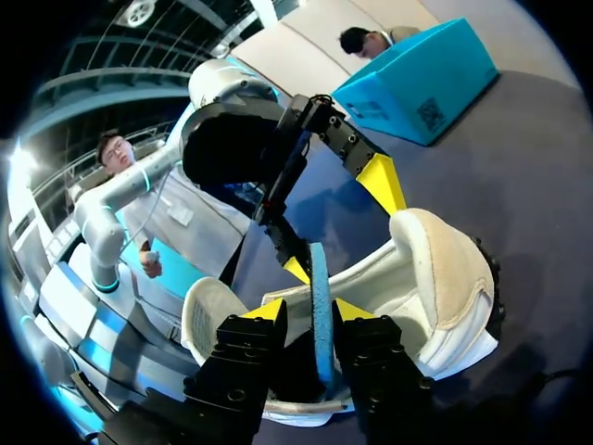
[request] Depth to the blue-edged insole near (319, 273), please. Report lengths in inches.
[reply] It's 3.8 inches away.
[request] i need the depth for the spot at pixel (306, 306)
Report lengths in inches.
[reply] 5.1 inches, roughly.
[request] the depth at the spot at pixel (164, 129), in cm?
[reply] Maybe 393.8 centimetres.
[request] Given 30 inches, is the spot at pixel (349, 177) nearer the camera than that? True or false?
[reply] true
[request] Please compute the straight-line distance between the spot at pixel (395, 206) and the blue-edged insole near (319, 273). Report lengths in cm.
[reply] ~5.3 centimetres
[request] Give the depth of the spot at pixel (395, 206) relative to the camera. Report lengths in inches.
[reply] About 3.8 inches from the camera.
